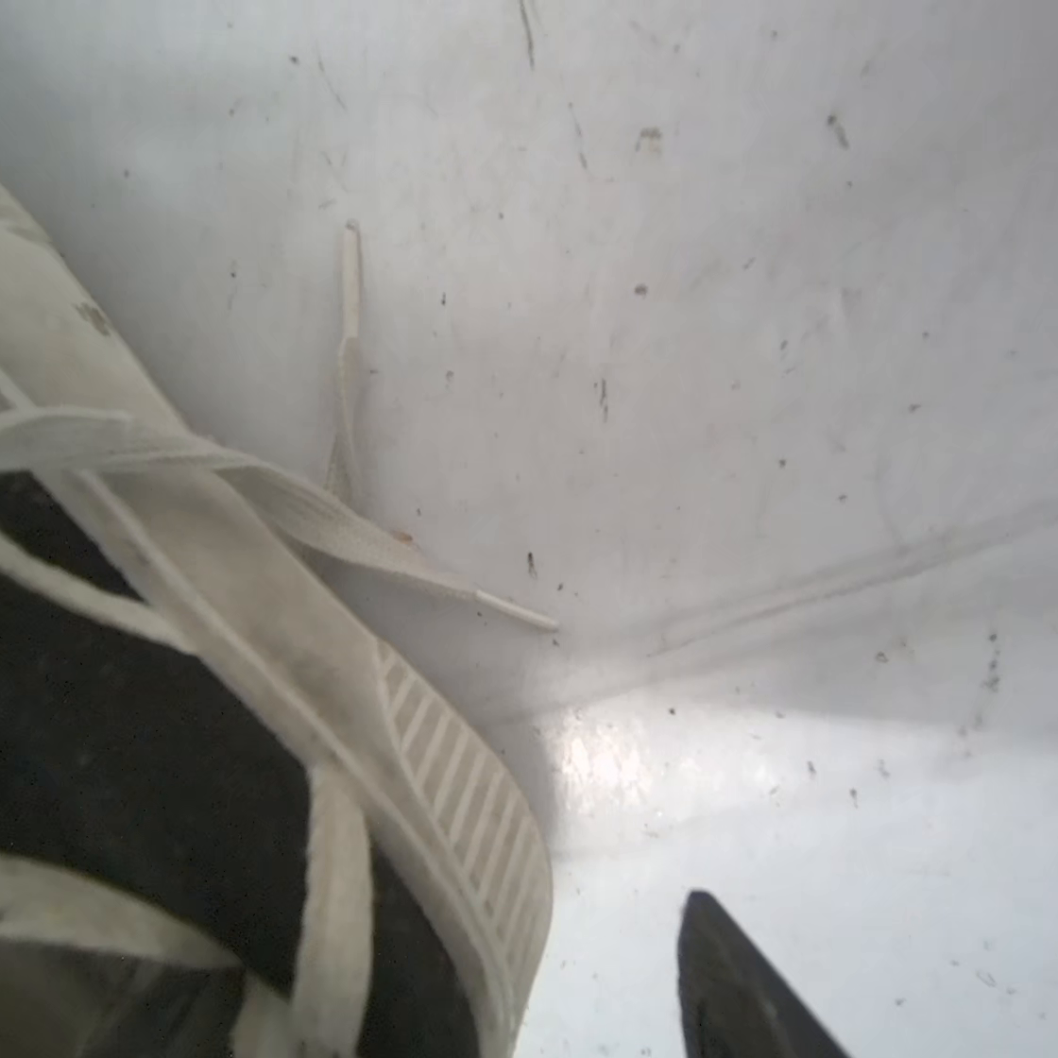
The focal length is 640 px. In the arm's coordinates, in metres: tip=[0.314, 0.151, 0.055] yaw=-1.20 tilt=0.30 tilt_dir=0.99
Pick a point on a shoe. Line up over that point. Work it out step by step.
Shoe: at (218, 903)
Going straight down, the gripper lands at: (511, 779)
Offset right in the picture ≈ -0.027 m
Offset up in the picture ≈ 0.017 m (measured in the arm's xy plane; from this camera angle, the point appears below the landing spot)
Picture right, in the arm's axes = (cos(yaw), sin(yaw)) = (cos(-1.20), sin(-1.20)) = (0.362, -0.932)
Picture up, in the arm's axes = (-sin(yaw), cos(yaw)) = (0.932, 0.362)
Move = offset right · picture right + offset up · picture up = -0.027 · (0.362, -0.932) + 0.017 · (0.932, 0.362) = (0.006, 0.031) m
Goal = tip + move = (0.314, 0.151) + (0.006, 0.031) = (0.320, 0.182) m
Length of the move = √(0.006² + 0.031²) = 0.032 m
Lined up before the move (within 0.02 m)? 0.032 ≥ 0.02, so no
